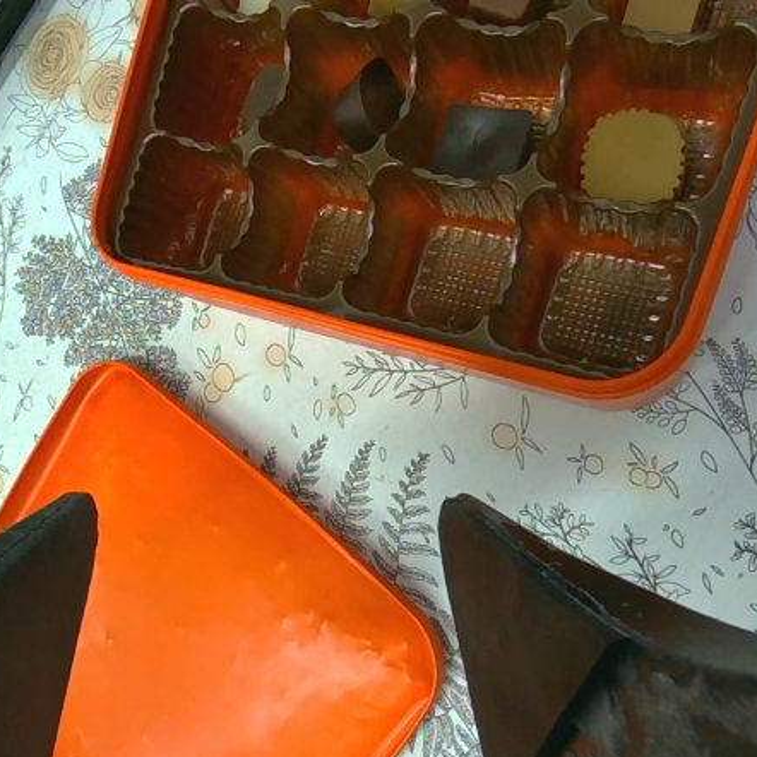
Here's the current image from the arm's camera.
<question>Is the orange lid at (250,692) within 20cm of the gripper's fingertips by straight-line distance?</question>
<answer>Yep</answer>
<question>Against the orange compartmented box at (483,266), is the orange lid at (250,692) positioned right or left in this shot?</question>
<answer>Left</answer>
